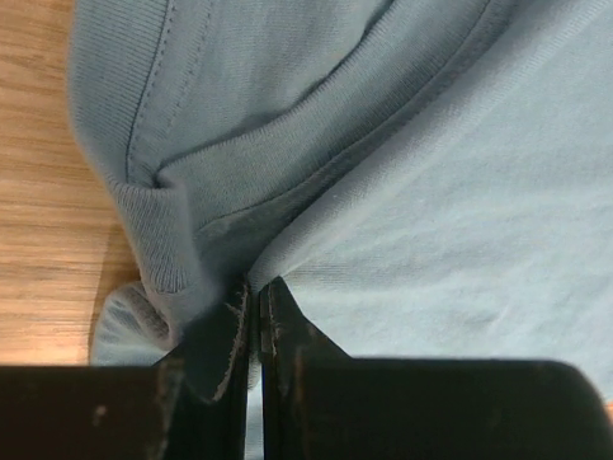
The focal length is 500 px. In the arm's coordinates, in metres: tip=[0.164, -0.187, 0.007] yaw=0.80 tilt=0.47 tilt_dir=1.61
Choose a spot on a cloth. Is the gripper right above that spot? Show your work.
Cloth: at (408, 118)
Going straight down, the gripper lands at: (257, 287)
Error right in the image ≈ 0.041 m
Error up in the image ≈ 0.050 m
Image right, in the arm's axes = (cos(yaw), sin(yaw)) = (cos(0.80), sin(0.80)) = (0.697, 0.717)
Image up, in the arm's axes = (-sin(yaw), cos(yaw)) = (-0.717, 0.697)
Move = error right · image right + error up · image up = 0.041 · (0.697, 0.717) + 0.050 · (-0.717, 0.697) = (-0.007, 0.064) m
Target = tip + move = (0.164, -0.187) + (-0.007, 0.064) = (0.157, -0.123) m
Distance to move = √((-0.007)² + 0.064²) = 0.064 m
Lined up (within 0.02 m)? 0.064 ≥ 0.02, so no
